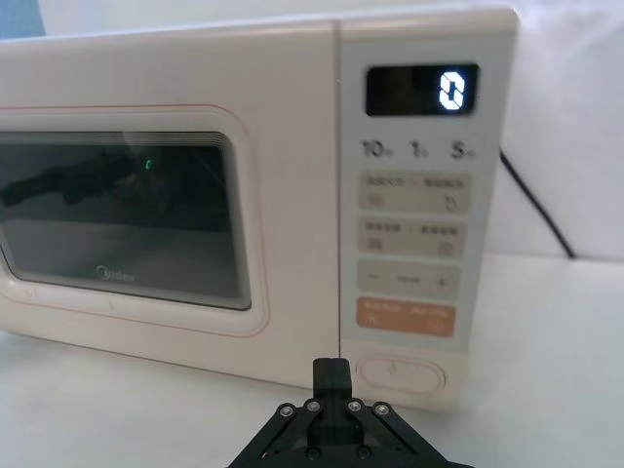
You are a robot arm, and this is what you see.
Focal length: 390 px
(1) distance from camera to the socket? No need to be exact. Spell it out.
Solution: No socket in this image
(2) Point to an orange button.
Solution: (405,318)
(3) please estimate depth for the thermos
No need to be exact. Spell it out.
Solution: Not in this picture
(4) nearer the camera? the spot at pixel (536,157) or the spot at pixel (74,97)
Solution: The spot at pixel (74,97)
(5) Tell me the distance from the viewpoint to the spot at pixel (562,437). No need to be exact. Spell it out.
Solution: Two hundred forty-four millimetres
